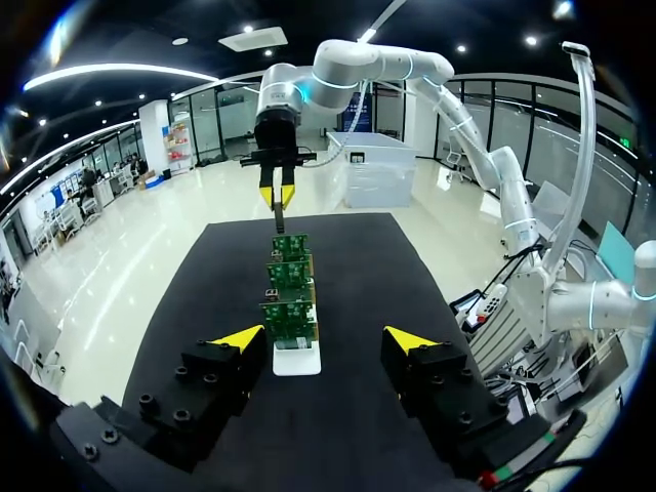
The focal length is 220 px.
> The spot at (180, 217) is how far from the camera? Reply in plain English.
2.55 m.
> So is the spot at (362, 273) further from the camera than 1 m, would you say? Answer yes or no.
No.
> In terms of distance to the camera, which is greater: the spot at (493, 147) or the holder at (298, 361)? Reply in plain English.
That's the spot at (493, 147).
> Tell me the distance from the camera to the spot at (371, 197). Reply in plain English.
It's about 2.48 m away.
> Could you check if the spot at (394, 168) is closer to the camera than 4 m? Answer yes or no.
Yes.
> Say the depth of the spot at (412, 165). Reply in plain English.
About 2.31 m.
